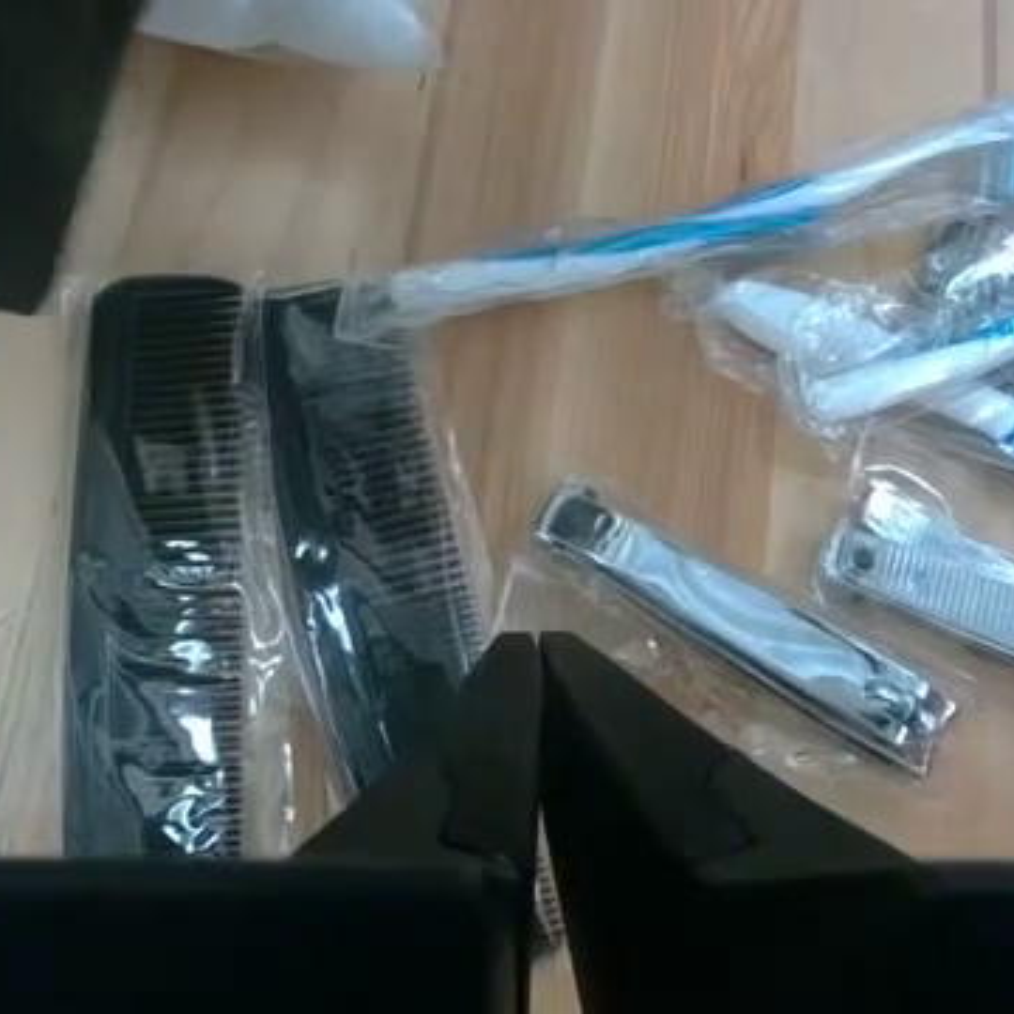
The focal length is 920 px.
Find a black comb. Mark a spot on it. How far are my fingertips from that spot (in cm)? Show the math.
Where the fingertips would meet: at (550, 675), depth ≈ 11.0 cm
Black comb: at (156, 694), depth ≈ 15.2 cm
Forward = object depth - fingertip depth = 15.2 - 11.0 = 4.2 cm
Right of the fingertips ≈ -6.2 cm
Down from the fingertips ≈ 1.1 cm
Total distance = √(forward² + right² + down²) = √(4.2² + (-6.2)² + 1.1²) = 7.6 cm
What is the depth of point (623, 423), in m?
0.174
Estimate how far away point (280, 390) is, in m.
0.169
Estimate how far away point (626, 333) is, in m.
0.179
